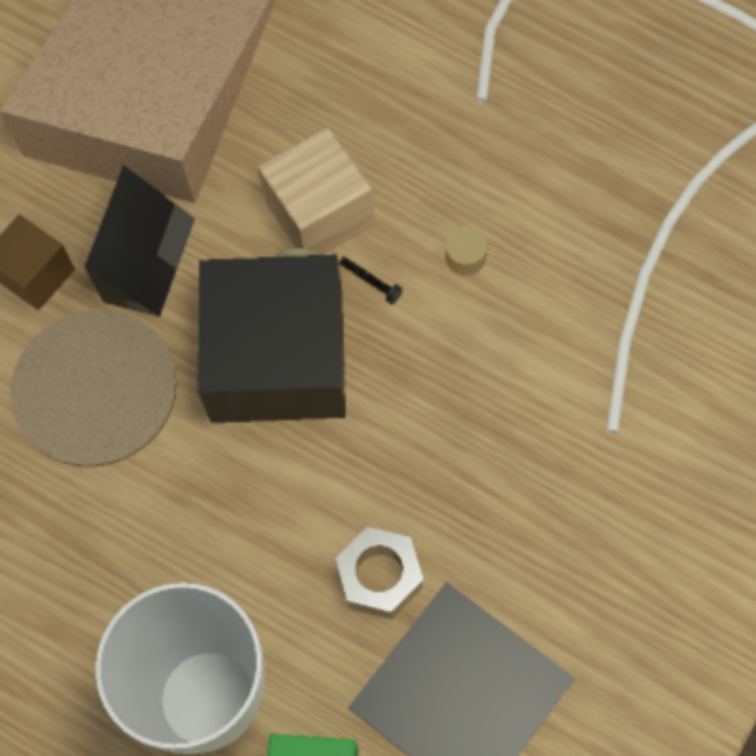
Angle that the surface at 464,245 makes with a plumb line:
90 deg
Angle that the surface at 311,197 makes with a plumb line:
90 deg
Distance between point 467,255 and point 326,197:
0.082 m
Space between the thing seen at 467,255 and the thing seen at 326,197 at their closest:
0.042 m
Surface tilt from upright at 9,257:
89 deg
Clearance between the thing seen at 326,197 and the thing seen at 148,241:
0.040 m
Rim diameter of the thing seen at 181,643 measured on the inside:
0.068 m
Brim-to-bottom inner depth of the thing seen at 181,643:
0.093 m
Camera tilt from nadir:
21 deg
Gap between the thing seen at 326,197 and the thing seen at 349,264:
0.009 m
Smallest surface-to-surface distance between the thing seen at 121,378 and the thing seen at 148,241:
0.004 m
